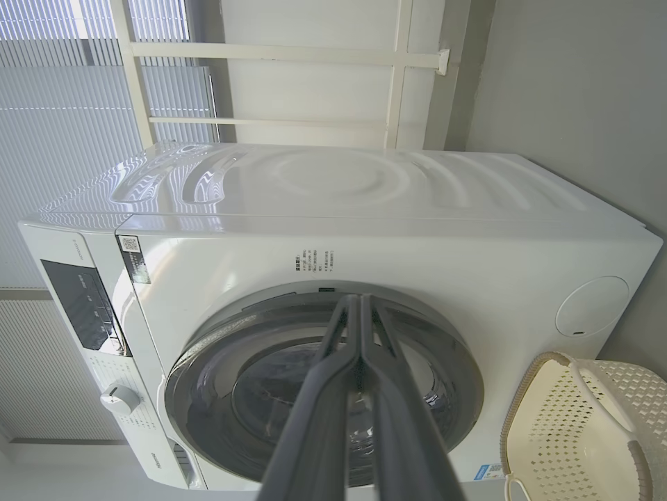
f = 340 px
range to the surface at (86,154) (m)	1.157
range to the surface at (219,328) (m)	0.396
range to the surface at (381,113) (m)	1.099
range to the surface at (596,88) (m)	0.529
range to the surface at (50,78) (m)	1.049
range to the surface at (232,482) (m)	0.626
